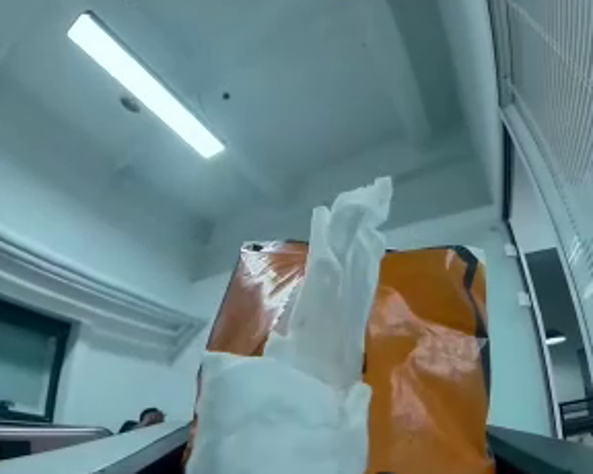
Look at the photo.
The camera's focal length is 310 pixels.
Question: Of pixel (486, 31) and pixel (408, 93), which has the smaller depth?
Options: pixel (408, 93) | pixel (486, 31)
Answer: pixel (486, 31)

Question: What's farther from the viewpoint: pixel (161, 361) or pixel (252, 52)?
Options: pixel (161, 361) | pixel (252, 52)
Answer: pixel (161, 361)

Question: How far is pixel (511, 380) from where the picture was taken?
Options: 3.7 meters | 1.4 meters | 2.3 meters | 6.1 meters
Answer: 1.4 meters

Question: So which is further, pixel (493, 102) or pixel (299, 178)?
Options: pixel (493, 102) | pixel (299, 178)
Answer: pixel (299, 178)

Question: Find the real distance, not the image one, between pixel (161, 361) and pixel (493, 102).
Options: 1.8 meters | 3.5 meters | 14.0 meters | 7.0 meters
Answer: 3.5 meters

